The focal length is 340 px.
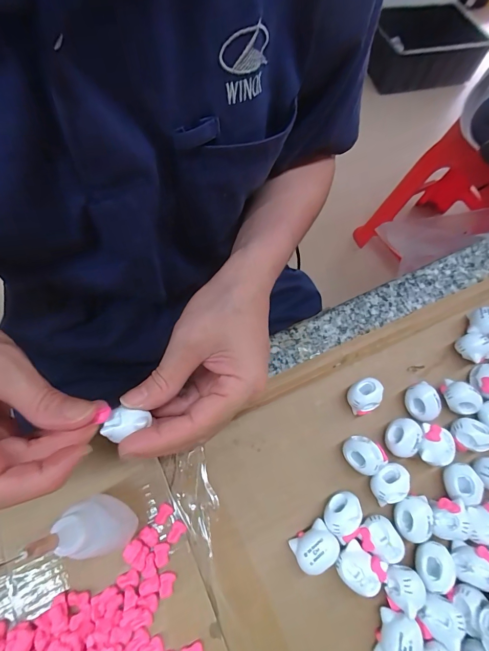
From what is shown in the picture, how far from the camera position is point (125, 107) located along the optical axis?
171mm

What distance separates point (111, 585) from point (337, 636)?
0.437 ft

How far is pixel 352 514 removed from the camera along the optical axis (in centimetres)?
20.3

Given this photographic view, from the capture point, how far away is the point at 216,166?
0.221 metres

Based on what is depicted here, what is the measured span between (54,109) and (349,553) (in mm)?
280

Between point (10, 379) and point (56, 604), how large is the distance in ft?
0.420

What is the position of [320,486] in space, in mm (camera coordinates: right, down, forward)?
(51, 108, 226)

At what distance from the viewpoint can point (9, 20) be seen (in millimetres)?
127

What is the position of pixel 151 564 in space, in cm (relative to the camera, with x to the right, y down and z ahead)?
(-5.4, 13.9, 19.7)

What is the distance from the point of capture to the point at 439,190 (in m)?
1.175

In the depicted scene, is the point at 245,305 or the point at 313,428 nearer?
the point at 245,305

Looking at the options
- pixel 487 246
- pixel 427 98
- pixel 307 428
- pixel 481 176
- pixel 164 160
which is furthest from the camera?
pixel 427 98

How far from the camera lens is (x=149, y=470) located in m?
0.220

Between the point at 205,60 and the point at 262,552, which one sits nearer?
the point at 205,60

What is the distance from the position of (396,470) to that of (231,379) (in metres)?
0.126

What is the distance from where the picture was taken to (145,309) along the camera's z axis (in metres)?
0.341

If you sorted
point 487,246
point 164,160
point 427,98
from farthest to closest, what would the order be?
point 427,98 > point 487,246 > point 164,160

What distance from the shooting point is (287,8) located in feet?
0.596

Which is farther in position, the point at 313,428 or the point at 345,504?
the point at 313,428

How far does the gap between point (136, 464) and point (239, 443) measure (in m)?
0.069

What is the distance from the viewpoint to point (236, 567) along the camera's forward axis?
8.14 inches

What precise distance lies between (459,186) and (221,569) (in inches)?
50.91

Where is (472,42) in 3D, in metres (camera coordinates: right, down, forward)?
(0.893, -1.109, 1.325)
